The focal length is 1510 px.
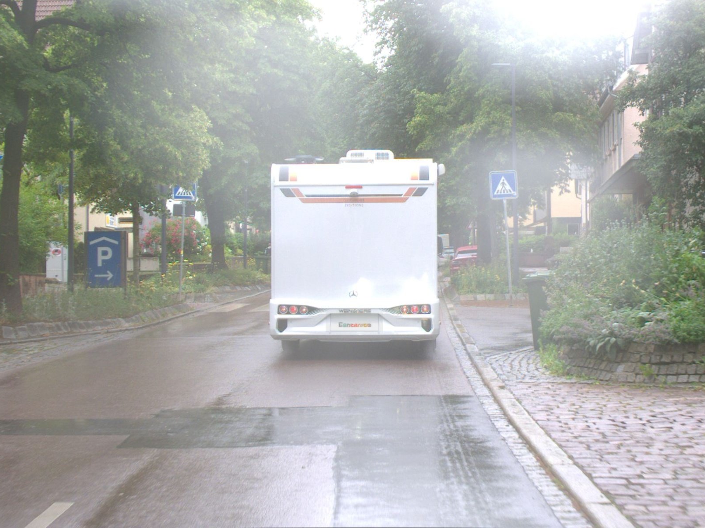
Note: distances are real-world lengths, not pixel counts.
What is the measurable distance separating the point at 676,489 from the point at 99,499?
3503 mm

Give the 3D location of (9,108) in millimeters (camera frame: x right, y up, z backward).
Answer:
(-6361, 2880, -28022)

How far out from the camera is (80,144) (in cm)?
2974

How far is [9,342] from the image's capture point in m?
23.9

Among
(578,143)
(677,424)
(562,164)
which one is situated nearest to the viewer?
(677,424)

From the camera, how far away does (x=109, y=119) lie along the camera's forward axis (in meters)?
28.3

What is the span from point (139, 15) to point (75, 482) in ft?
62.6

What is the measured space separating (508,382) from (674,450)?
5.76 meters

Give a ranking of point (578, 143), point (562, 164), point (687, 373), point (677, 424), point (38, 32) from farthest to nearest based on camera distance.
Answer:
1. point (562, 164)
2. point (578, 143)
3. point (38, 32)
4. point (687, 373)
5. point (677, 424)

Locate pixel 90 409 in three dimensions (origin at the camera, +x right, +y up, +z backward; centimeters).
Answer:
(-245, -135, -1412)

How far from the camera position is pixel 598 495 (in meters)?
8.93

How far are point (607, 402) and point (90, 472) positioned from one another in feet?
18.4

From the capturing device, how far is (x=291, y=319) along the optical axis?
63.7ft

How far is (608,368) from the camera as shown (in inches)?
623

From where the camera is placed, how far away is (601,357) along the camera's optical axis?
1609 centimetres

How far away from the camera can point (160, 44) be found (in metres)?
26.8

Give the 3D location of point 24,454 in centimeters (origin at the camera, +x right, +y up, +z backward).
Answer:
(-245, -141, -1128)

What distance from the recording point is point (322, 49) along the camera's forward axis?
52196mm

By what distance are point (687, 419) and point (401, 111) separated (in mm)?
34141

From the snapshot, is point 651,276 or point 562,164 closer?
point 651,276

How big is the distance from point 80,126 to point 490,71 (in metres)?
14.6

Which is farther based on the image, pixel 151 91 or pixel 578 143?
pixel 578 143
